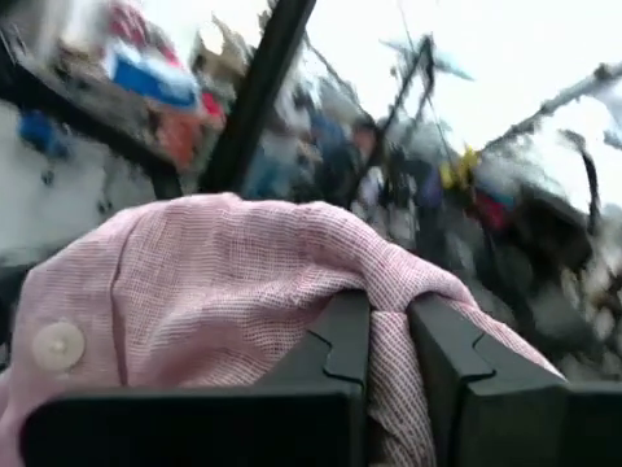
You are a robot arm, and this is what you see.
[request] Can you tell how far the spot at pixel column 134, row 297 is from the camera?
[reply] Looks like 4.9 inches.
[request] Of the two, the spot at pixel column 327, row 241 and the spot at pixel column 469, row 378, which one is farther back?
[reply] The spot at pixel column 327, row 241, by depth.
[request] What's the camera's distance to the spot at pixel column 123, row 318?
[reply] I'd estimate 4.9 inches.
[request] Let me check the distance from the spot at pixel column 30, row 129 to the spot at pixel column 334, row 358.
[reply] Somewhere around 151.2 inches.
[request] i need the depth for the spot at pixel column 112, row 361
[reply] 4.9 inches from the camera.
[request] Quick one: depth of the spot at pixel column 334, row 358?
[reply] 2.6 inches, roughly.
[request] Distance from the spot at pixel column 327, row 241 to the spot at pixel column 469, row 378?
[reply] Somewhere around 2.0 inches.
